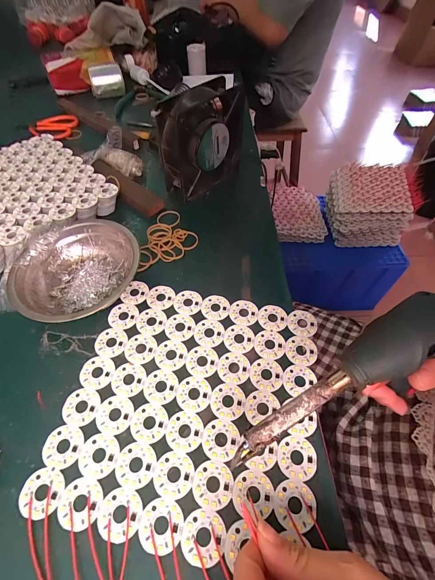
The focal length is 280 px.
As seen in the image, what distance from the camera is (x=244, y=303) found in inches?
12.12

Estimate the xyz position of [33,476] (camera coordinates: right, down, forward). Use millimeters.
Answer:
(-141, 143, 216)

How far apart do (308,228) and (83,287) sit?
890 mm

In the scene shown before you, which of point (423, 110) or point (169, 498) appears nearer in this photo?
point (169, 498)

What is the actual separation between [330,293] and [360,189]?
1.257 feet

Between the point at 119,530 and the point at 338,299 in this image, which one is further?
the point at 338,299

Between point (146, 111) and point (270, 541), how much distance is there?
72.0 centimetres

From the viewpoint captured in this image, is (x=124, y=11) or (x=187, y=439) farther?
(x=124, y=11)

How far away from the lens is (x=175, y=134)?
0.334m

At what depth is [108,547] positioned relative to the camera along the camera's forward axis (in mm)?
193

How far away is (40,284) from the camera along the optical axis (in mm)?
304

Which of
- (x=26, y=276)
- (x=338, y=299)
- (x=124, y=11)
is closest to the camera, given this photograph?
(x=26, y=276)

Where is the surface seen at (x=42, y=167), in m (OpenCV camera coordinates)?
(-0.250, -0.175, 0.402)

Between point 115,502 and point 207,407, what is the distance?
9.4 cm

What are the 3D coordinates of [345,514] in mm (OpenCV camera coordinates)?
(137, 242, 303)

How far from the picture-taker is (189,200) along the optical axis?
1.329 feet

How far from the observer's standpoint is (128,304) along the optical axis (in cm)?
30.6

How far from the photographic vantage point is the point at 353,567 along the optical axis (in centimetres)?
15.4

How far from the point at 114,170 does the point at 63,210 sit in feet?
0.392

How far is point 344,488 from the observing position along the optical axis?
0.302m

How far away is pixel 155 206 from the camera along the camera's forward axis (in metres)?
0.390

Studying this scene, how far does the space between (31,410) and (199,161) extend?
0.335 metres

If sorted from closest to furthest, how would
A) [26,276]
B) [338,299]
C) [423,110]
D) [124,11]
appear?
[26,276] → [124,11] → [338,299] → [423,110]
